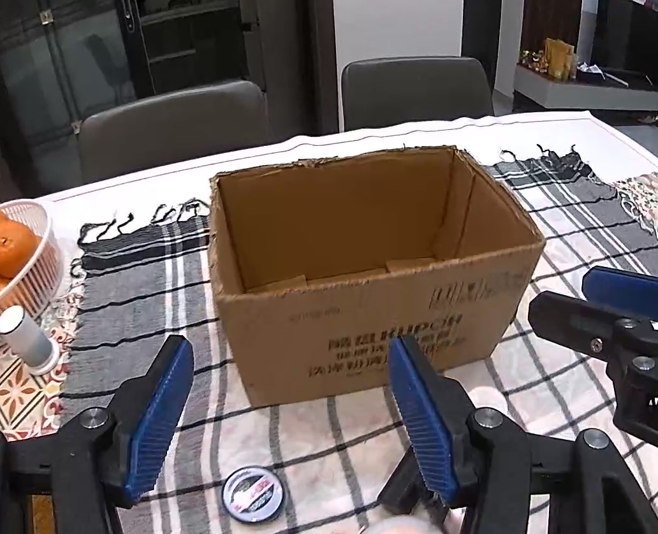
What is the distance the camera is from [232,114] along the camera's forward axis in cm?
65.4

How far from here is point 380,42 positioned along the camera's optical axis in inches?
53.90

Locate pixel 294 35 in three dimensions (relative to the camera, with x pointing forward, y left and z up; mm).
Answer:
(1460, 127, 986)

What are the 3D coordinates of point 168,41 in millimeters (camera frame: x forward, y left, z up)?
(2630, 1290, 1852)

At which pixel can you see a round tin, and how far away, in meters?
(254, 492), 0.255 meters

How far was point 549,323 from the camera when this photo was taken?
13.2cm

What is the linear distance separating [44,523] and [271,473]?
0.622ft

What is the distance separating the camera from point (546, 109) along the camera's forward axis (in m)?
2.25

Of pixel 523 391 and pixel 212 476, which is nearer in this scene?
pixel 212 476

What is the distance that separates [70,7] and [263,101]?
110.9 cm

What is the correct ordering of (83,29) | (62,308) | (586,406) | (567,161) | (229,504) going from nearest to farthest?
(229,504)
(586,406)
(62,308)
(567,161)
(83,29)

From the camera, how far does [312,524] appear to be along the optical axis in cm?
25.2

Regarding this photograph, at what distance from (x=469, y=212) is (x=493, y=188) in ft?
0.16

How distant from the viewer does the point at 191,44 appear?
2709 millimetres

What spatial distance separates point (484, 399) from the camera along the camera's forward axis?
0.932 feet

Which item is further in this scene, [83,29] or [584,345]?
[83,29]

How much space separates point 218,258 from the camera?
24.9cm

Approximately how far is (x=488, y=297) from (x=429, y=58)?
69.0 cm
